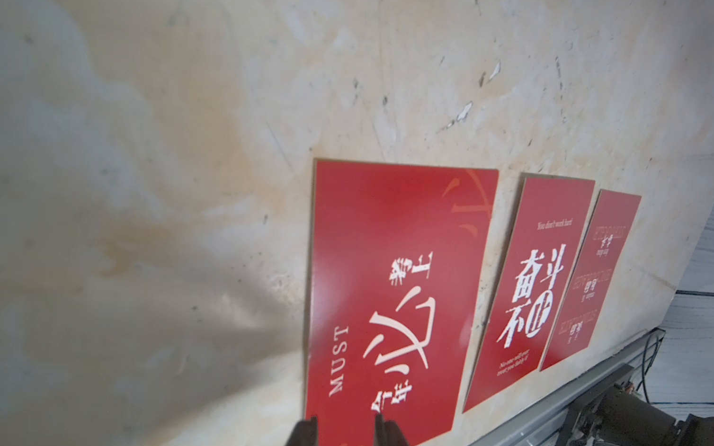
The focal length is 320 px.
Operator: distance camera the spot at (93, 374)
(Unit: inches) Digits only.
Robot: 2.7
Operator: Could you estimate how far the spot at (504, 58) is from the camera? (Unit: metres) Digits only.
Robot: 0.135
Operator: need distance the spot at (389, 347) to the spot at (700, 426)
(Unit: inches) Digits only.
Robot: 16.7
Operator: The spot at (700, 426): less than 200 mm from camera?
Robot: no
